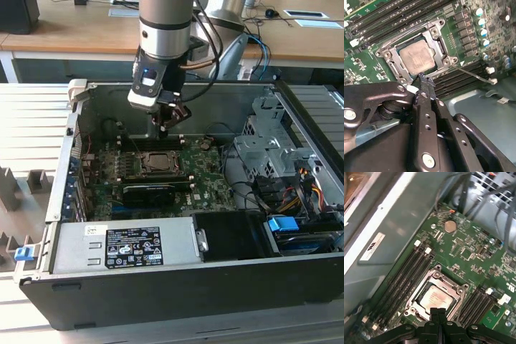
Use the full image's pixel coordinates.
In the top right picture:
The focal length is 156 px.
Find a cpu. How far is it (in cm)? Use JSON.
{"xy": [419, 57], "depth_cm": 21.4}
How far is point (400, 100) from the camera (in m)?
0.11
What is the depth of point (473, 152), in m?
0.08
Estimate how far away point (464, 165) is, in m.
0.07
